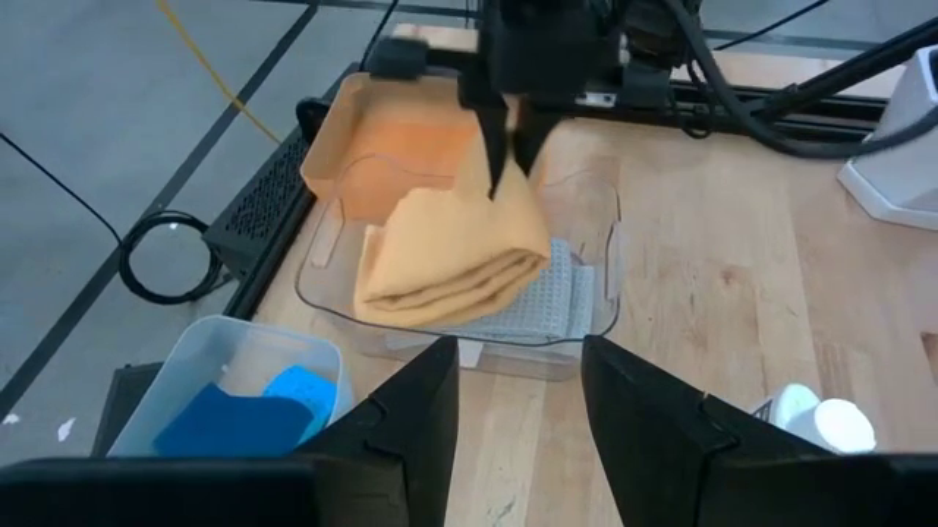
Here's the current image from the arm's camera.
Seen from the camera, the yellow cloth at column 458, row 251 lies at a depth of 372 mm.
The alignment correction needed for the white bottle at column 828, row 423 in the gripper's frame is 159 mm right and 90 mm down.
The yellow cloth is positioned to the gripper's left.
For the fingertips to be even with the white bottle at column 828, row 423, the arm must advance 89 mm.
